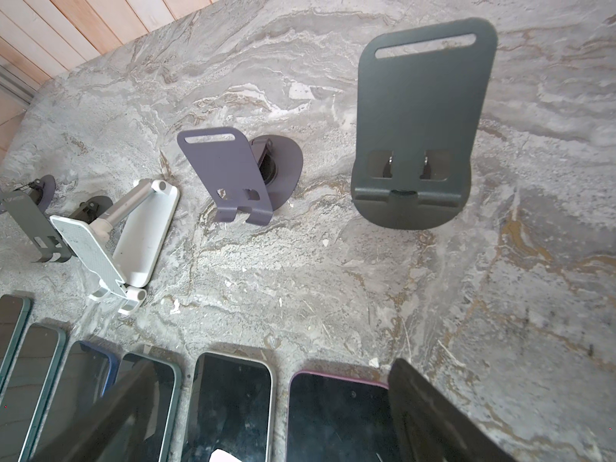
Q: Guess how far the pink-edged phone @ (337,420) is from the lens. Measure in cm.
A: 17 cm
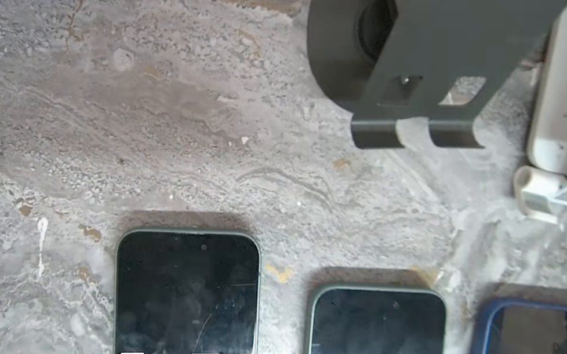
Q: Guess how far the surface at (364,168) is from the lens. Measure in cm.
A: 21 cm
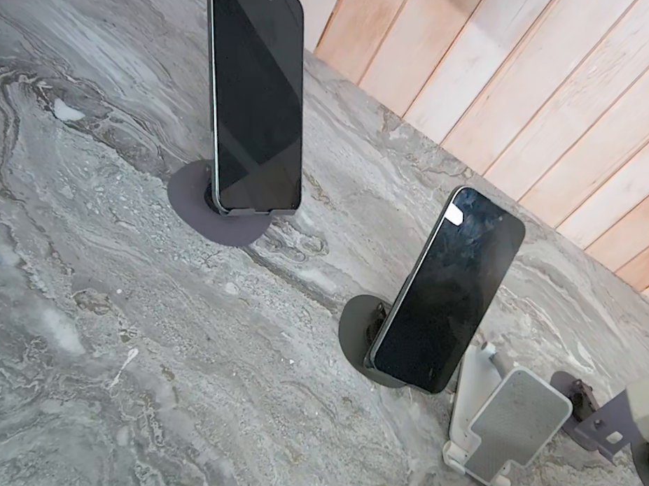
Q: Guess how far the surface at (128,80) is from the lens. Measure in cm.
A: 46 cm
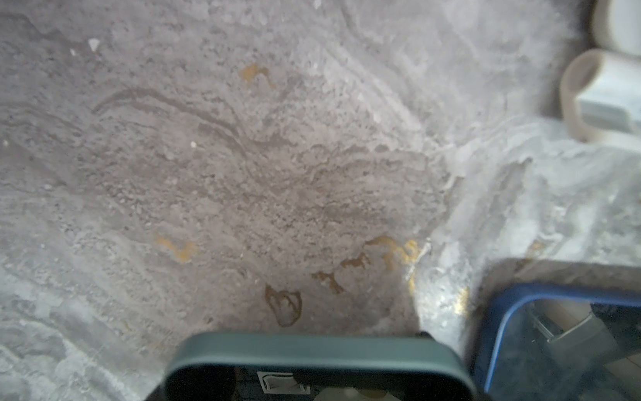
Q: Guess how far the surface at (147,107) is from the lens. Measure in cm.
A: 8 cm
